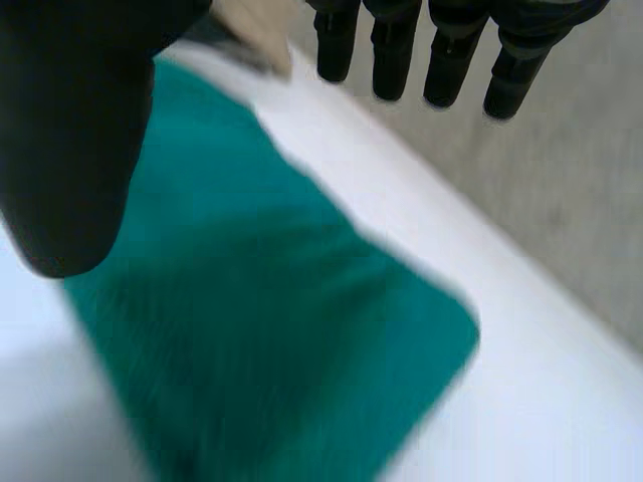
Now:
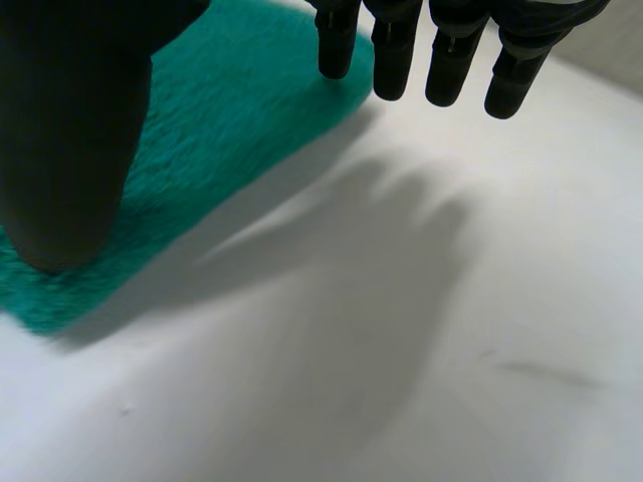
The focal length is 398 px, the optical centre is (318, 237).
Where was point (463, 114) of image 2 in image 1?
[373, 220]
